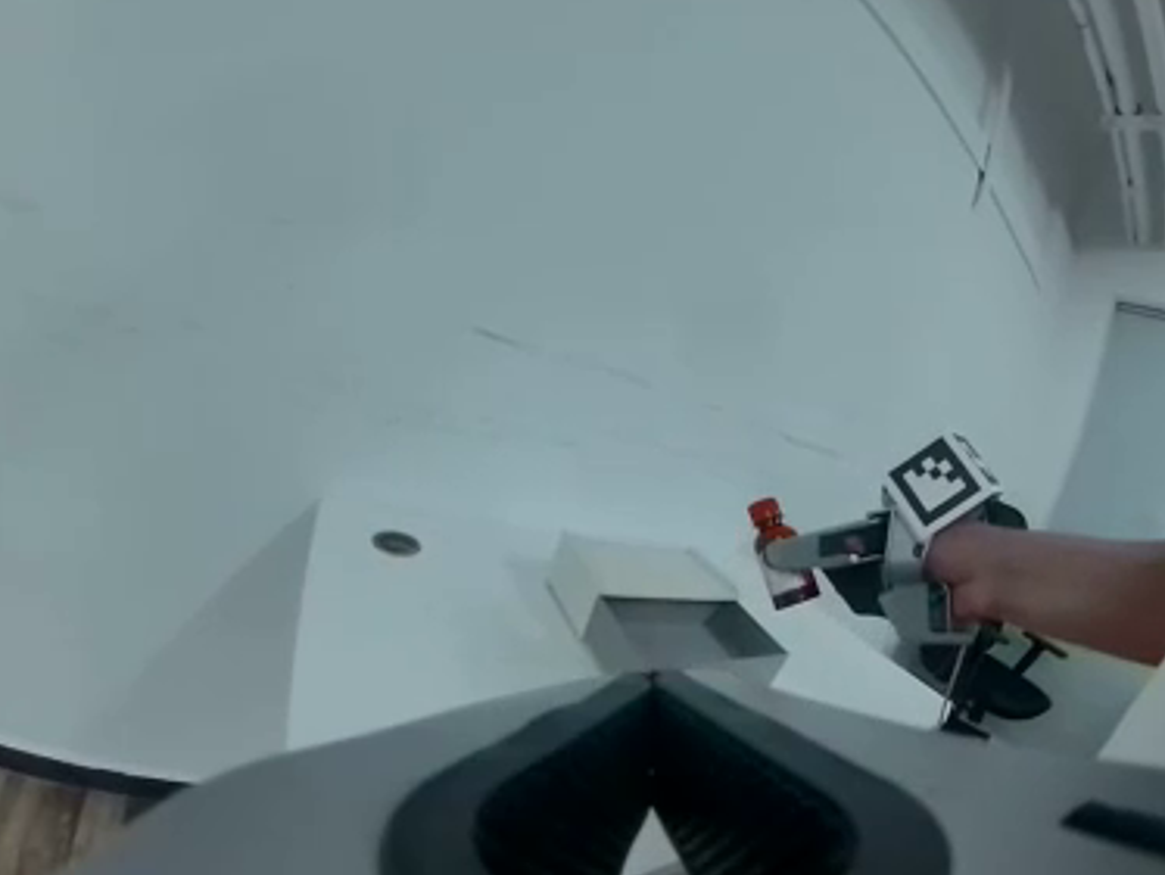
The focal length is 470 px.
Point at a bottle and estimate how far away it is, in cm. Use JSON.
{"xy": [789, 583], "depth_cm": 39.9}
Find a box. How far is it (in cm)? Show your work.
Position in the image: (671, 627)
Opposite edges: (551, 597), (758, 623)
Size in pixels = sqrt((758 - 551)**2 + (623 - 597)**2) = 209 px
Actual size ~ 27.1 cm
Depth = focal length * actual size / size in pixels = 470 * 27.1 / 209 = 60.9 cm
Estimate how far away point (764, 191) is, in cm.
80.4
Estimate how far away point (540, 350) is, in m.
0.699
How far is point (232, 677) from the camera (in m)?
0.497
